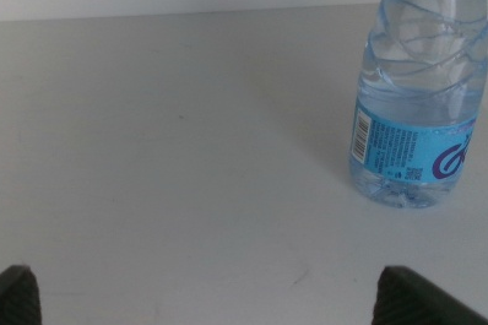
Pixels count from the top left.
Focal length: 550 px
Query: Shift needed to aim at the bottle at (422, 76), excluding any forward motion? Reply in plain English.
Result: The end effector points straight at the bottle at (422, 76) after shifting 12 centimetres to the right and 1 centimetre up.
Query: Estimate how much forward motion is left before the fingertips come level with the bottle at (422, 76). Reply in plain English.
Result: The along-axis distance from the fingertips to the bottle at (422, 76) works out to 18 centimetres.
